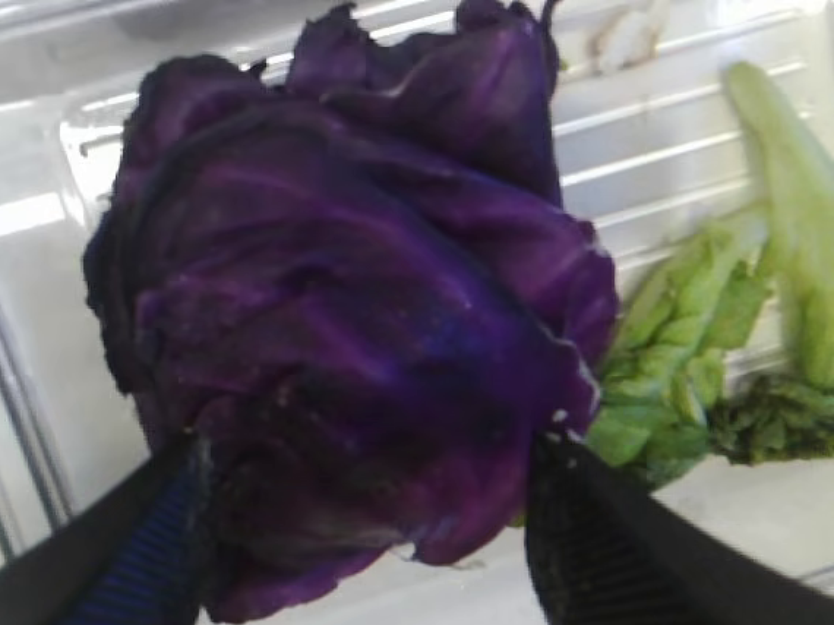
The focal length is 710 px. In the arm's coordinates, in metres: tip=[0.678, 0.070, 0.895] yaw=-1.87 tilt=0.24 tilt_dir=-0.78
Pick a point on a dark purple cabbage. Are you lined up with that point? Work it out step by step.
Dark purple cabbage: pixel (350, 309)
Where the gripper would land: (365, 460)
Offset right in the image ≈ -0.002 m
Offset up in the image ≈ 0.028 m
Image right, in the arm's axes = (cos(yaw), sin(yaw)) = (cos(-1.87), sin(-1.87)) = (-0.295, -0.956)
Image up, in the arm's axes = (-sin(yaw), cos(yaw)) = (0.956, -0.295)
Move = offset right × image right + offset up × image up = -0.002 × (-0.295, -0.956) + 0.028 × (0.956, -0.295) = (0.027, -0.006) m
New position = tip + move = (0.678, 0.070) + (0.027, -0.006) = (0.705, 0.064) m
Length of the move = √(0.027² + (-0.006)²) = 0.028 m
Lined up (within 0.02 m)? 0.028 ≥ 0.02, so no
